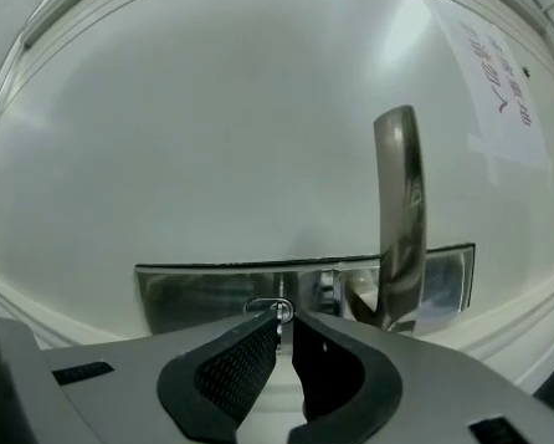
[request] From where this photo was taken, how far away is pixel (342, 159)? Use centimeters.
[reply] 13.7 centimeters
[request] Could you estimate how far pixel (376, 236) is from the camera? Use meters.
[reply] 0.136 meters
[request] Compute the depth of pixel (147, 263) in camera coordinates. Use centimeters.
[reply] 14.8 centimeters
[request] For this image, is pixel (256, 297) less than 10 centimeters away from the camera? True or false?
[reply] false
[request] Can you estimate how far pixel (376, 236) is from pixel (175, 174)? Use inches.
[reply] 6.8 inches
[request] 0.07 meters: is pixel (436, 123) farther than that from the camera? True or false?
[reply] true
